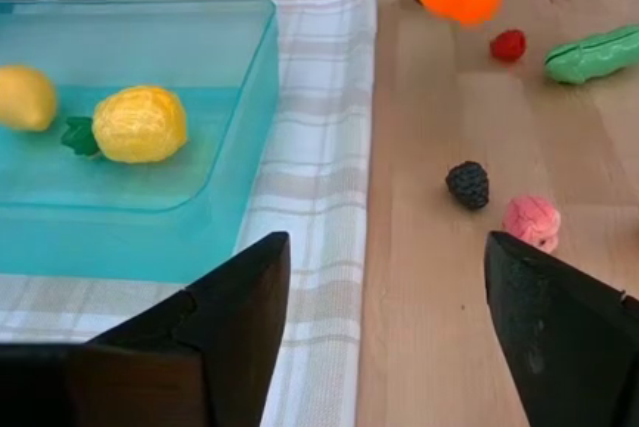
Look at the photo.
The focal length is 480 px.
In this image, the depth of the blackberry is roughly 26.3 cm.
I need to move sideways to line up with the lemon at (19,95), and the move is 22.3 cm to the left.
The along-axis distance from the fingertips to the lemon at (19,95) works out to 20.8 cm.
